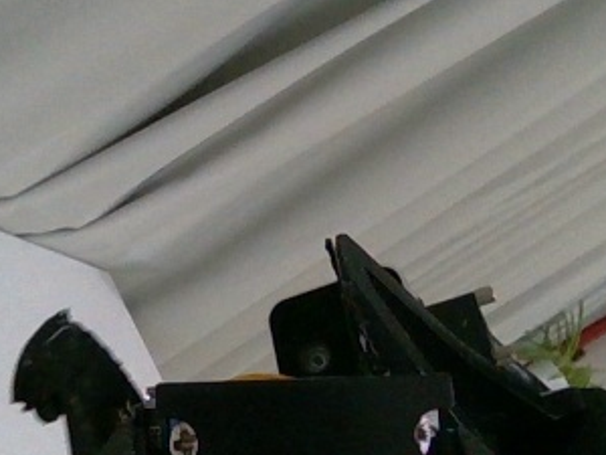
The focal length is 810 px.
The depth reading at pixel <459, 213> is 47 in.
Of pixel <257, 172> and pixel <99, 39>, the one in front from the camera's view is pixel <99, 39>.
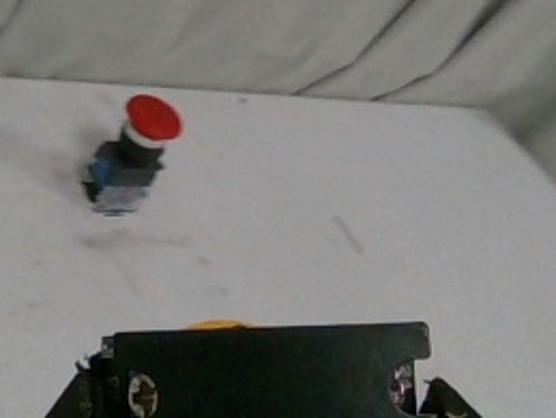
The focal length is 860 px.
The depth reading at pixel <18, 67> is 23 in.
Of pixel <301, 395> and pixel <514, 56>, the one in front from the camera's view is pixel <301, 395>.
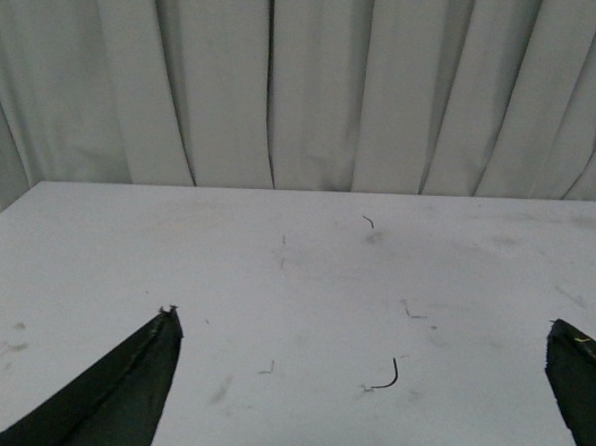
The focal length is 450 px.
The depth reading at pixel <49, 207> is 26 in.
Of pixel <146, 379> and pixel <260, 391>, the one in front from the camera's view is pixel <146, 379>.
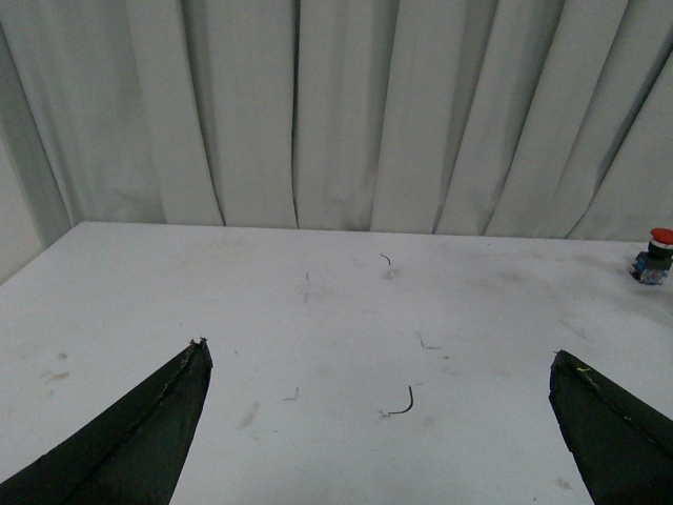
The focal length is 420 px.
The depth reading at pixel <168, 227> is 27 in.
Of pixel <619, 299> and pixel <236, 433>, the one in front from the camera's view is pixel <236, 433>.
